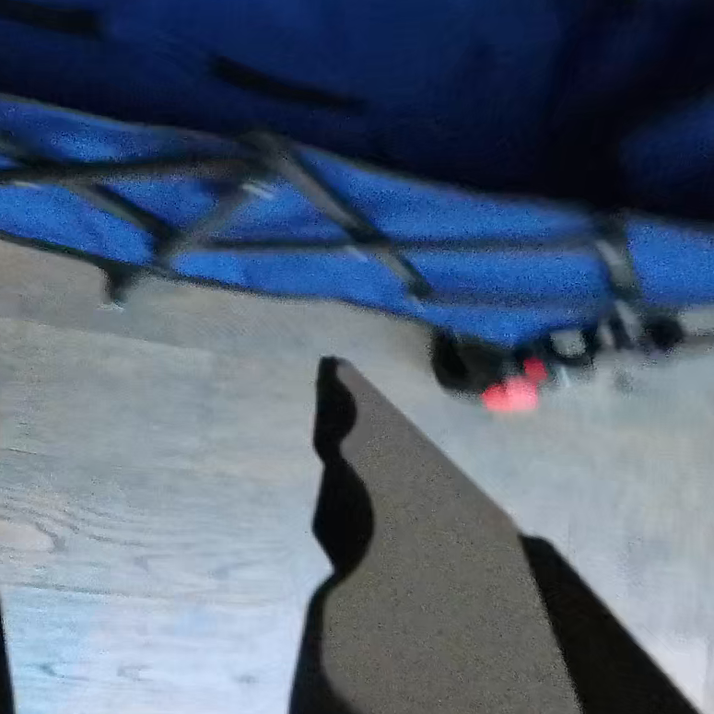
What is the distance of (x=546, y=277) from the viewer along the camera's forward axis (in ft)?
2.228

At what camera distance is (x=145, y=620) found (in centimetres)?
90.2

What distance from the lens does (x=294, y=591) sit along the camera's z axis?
1.011 meters

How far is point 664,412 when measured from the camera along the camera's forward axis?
1.359 metres

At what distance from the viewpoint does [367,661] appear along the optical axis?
74mm

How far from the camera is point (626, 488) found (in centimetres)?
130.9

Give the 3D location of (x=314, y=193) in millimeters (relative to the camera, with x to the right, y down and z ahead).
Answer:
(-33, -103, 502)

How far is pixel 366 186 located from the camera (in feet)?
1.664

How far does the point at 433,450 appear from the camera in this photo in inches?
4.36

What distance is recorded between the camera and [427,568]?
0.088 meters
